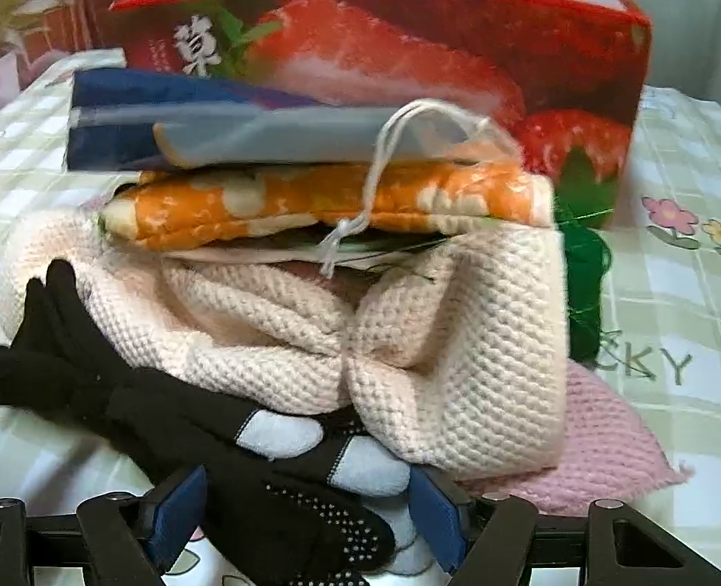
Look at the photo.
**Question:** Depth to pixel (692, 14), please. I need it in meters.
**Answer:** 0.912 m.

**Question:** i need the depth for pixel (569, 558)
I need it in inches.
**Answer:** 3.2 in.

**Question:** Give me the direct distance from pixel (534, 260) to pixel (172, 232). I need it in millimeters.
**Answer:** 121 mm.

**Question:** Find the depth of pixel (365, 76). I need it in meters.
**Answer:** 0.263 m.

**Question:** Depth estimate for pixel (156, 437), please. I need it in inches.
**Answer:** 6.5 in.

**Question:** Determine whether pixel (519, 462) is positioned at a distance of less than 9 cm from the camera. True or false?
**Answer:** False.

